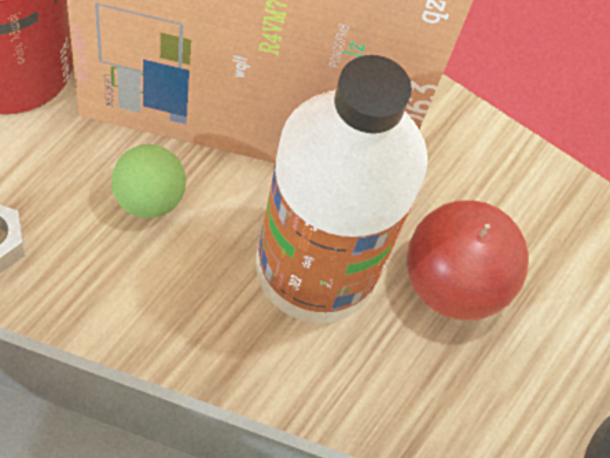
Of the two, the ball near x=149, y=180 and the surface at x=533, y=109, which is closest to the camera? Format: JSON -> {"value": "ball near x=149, y=180"}
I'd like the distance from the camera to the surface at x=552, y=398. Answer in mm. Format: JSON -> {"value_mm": 588}
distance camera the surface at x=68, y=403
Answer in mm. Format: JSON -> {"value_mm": 540}
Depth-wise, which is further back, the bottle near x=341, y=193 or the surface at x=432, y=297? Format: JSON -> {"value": "surface at x=432, y=297"}
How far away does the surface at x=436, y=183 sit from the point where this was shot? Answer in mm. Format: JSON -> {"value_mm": 638}
